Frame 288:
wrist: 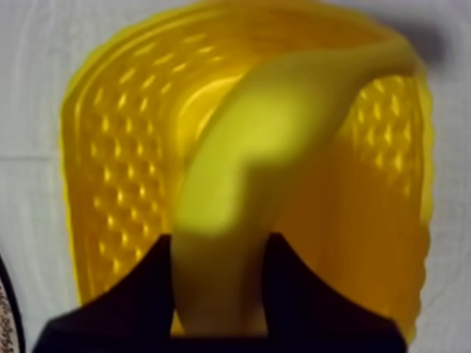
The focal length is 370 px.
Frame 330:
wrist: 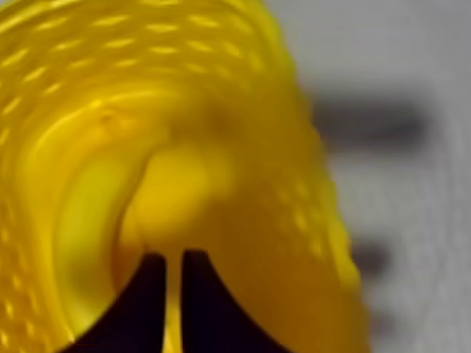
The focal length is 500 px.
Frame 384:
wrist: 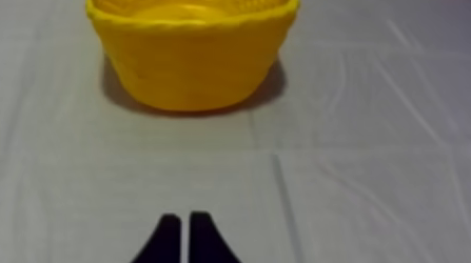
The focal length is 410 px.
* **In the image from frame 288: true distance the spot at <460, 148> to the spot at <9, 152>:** 387 mm
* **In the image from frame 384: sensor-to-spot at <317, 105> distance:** 398 mm
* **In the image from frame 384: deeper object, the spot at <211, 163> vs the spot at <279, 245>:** The spot at <211, 163>
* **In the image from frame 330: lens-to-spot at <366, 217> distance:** 276 mm
